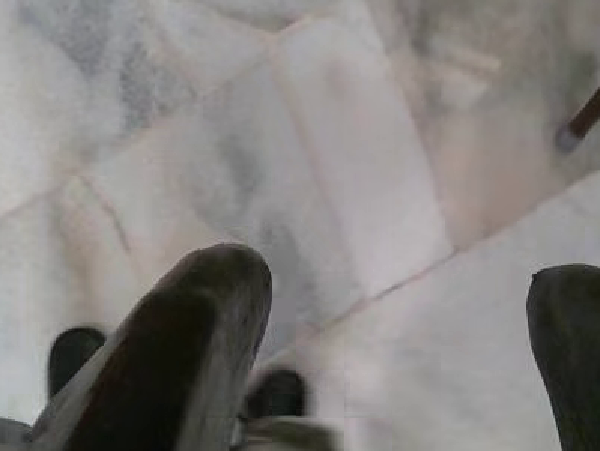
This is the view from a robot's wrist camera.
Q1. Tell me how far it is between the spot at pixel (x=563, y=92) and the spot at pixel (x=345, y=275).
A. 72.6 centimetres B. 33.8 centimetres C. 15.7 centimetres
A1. B

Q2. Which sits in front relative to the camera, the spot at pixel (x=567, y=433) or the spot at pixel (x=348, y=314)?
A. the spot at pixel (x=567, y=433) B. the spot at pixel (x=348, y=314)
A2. A

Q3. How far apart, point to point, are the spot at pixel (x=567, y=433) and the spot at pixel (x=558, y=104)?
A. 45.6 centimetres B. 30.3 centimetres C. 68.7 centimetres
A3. C

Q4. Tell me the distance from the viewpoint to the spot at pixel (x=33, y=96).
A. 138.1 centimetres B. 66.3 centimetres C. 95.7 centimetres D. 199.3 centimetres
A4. B

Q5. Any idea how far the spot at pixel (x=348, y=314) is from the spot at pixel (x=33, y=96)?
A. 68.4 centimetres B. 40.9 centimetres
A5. B

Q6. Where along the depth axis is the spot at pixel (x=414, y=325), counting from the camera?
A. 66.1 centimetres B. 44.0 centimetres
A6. A

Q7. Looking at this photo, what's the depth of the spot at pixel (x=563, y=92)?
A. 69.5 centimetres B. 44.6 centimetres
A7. A

